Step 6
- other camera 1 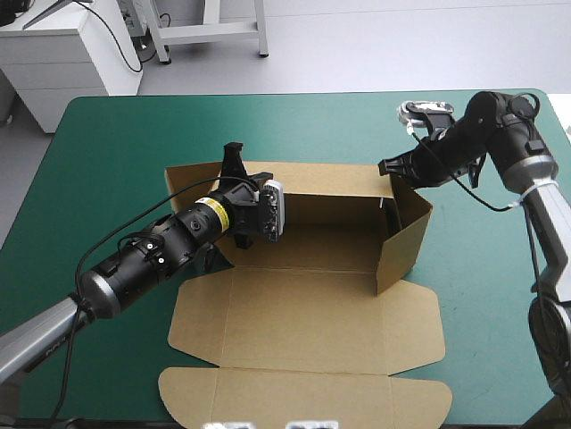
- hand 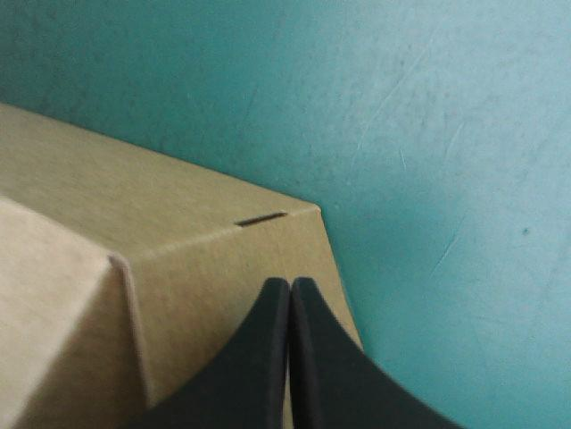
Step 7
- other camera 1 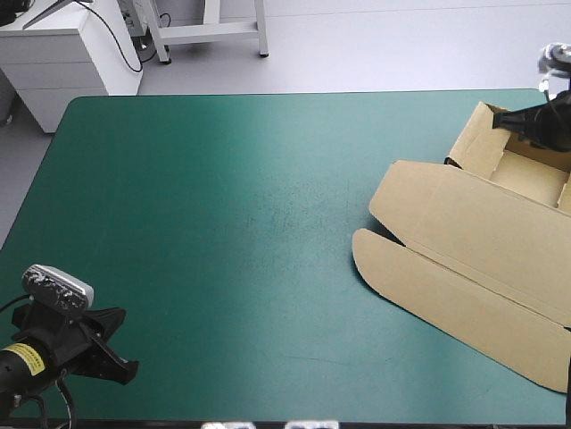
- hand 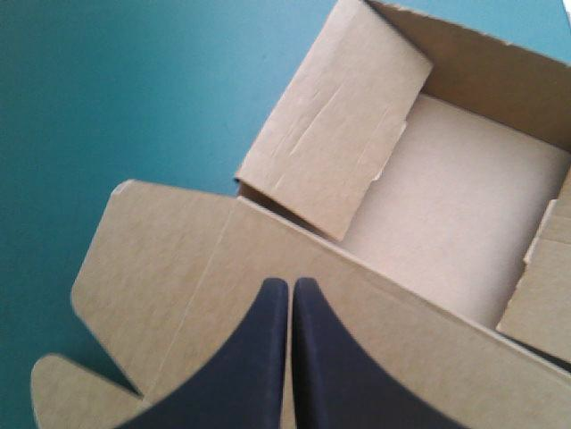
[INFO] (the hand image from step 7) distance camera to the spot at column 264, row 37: 18.6 inches
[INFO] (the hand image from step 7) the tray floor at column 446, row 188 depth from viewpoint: 15.8 inches
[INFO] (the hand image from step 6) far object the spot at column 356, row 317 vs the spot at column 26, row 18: the spot at column 26, row 18
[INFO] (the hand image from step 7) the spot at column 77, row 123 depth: 18.4 inches
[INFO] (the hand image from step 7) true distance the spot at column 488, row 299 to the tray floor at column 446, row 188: 4.0 inches
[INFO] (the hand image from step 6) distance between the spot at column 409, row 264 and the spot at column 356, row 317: 1.8 inches
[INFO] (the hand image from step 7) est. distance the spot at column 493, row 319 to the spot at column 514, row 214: 3.7 inches
